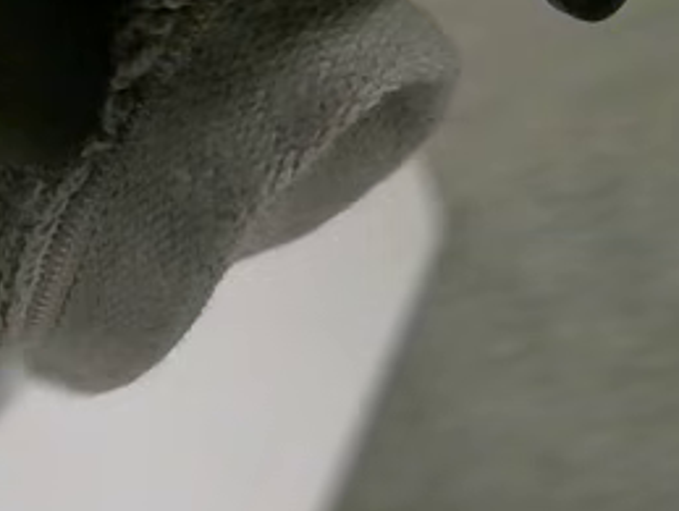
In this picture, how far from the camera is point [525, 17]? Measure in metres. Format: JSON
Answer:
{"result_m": 0.649}
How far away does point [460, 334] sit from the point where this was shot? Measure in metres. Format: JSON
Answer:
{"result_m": 0.747}
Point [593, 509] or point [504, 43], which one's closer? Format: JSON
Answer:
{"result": "point [504, 43]"}
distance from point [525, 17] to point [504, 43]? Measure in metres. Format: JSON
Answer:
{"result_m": 0.020}
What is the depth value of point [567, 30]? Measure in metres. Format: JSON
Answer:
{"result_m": 0.646}
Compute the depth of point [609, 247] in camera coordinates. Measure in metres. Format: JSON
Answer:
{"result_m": 0.695}
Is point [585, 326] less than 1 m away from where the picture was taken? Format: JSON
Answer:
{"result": true}
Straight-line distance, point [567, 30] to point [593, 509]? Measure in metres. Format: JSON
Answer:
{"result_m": 0.349}
